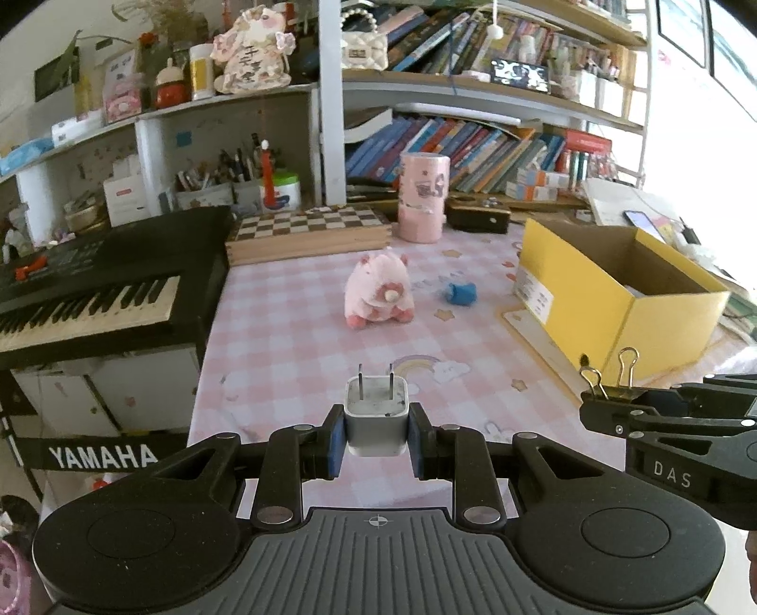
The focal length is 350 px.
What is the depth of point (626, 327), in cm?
27.8
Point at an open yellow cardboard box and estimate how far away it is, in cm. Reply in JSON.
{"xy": [629, 303], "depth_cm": 26.5}
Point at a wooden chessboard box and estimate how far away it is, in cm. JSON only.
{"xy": [308, 232], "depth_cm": 56.9}
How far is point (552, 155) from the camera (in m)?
0.828
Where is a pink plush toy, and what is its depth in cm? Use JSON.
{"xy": [379, 291], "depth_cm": 36.6}
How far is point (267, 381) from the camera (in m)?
0.347
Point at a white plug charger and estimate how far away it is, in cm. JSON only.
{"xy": [376, 421], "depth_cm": 12.9}
